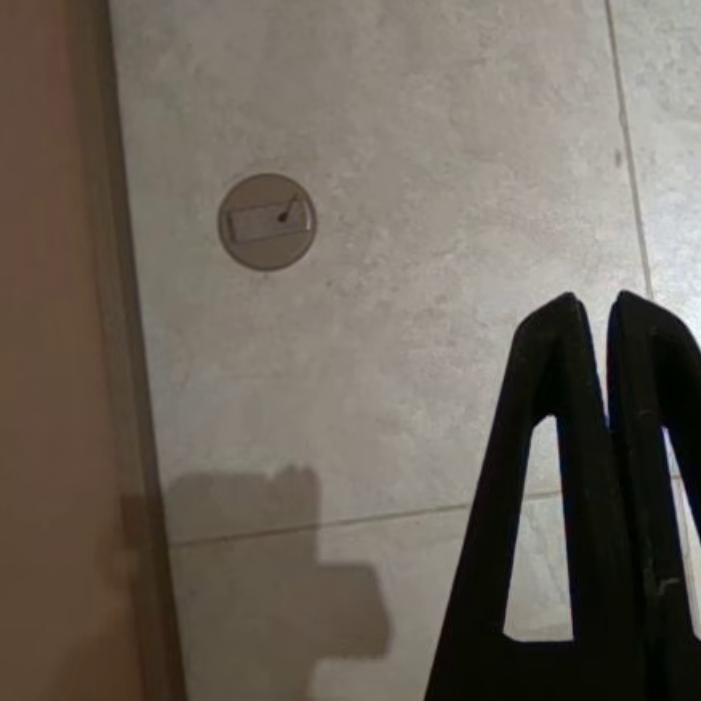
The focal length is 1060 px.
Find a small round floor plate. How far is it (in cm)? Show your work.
Pixel: (265, 214)
Edge pixels: (218, 222), (315, 222)
Span in pixels = 315 − 218 = 97 px
True span ≈ 5.7 cm
Depth = focal length × true span ÷ span in pixels = 1060 × 5.7 ÷ 97 = 62.3 cm
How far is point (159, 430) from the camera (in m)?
0.624
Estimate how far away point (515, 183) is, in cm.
63.5
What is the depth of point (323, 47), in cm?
63.9
